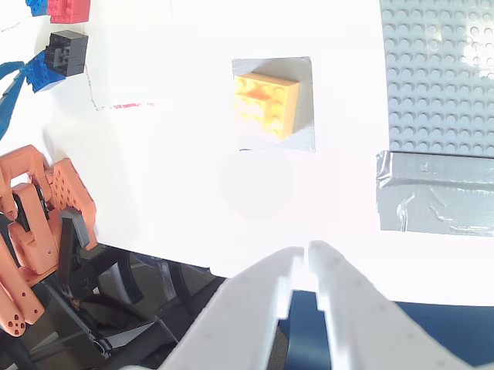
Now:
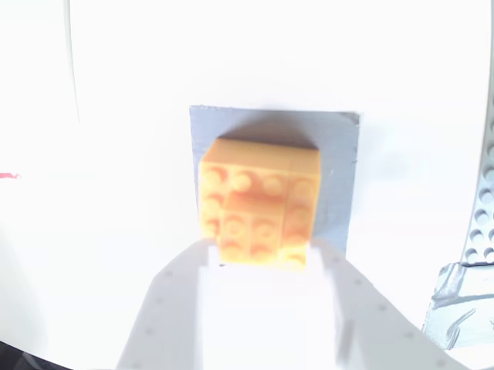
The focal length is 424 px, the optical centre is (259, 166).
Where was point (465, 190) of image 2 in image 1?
[379, 98]
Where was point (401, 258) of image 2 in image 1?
[348, 144]
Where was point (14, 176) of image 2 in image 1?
[139, 106]
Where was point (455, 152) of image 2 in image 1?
[367, 74]
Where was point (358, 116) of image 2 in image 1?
[309, 57]
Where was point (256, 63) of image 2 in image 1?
[260, 36]
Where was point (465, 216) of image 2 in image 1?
[384, 116]
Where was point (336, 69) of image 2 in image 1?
[297, 35]
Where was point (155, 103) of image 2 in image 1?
[216, 59]
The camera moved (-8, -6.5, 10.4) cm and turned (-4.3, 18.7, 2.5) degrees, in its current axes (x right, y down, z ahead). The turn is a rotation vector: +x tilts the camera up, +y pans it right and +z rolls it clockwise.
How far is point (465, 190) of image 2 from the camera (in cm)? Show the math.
In image 1: (379, 98)
Lens distortion: too large to triangulate
Depth ≈ 12.7 cm
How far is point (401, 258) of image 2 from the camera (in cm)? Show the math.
In image 1: (348, 144)
Lens distortion: too large to triangulate
Depth ≈ 14.1 cm
